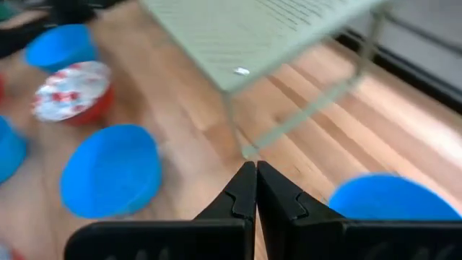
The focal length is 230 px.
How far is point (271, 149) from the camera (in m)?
0.310
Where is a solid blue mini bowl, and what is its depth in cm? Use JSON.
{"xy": [111, 179], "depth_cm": 31.1}
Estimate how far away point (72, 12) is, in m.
0.542
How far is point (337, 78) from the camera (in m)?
0.355
